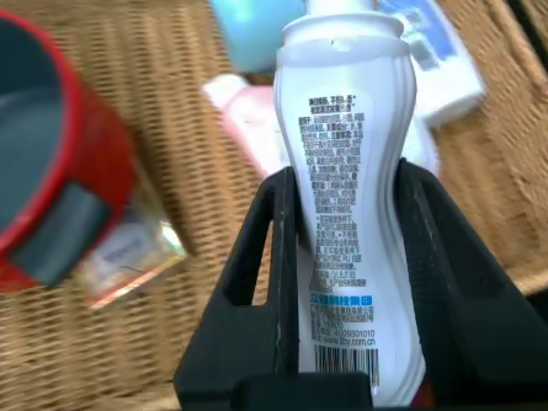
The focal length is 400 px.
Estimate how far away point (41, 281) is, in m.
0.174
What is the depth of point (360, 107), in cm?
10.6
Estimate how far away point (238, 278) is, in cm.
8.8
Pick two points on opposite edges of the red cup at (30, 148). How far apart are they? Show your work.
Physical size: about 13.1 cm
Opposite edges: (30, 22), (30, 286)
Apparent size = 286 - 22 = 264 px
